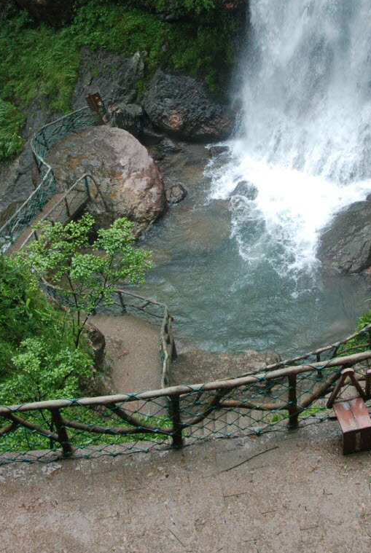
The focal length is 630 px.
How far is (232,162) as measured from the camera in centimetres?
1917

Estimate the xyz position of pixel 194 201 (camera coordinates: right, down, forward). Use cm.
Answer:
(26, -215, 1792)

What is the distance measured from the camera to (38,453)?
20.5 feet

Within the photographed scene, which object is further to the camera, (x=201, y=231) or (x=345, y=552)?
(x=201, y=231)

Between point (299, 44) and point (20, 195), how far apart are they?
31.2 ft

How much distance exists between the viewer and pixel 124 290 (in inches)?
571

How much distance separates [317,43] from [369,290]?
8735mm

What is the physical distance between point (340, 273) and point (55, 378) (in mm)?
8076

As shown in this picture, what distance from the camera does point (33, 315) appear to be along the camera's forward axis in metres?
11.0

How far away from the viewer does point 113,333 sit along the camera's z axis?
43.0 feet

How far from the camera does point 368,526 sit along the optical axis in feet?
17.3

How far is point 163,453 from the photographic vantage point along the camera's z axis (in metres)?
6.06

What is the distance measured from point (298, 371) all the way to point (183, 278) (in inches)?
401

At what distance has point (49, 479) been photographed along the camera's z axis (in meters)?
6.05

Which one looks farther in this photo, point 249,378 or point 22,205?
point 22,205

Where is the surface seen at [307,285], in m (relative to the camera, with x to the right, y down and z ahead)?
(2.85, 0.21, 14.72)

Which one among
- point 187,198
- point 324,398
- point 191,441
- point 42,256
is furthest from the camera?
point 187,198

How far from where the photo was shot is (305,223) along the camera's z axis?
16.3 m

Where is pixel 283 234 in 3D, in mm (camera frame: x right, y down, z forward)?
(2539, -1105, 16237)

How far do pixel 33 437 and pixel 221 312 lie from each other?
7.43m

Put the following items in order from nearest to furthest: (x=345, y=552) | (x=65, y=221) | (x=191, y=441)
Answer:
(x=345, y=552)
(x=191, y=441)
(x=65, y=221)

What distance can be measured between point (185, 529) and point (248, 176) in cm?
1401

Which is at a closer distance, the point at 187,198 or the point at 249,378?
the point at 249,378
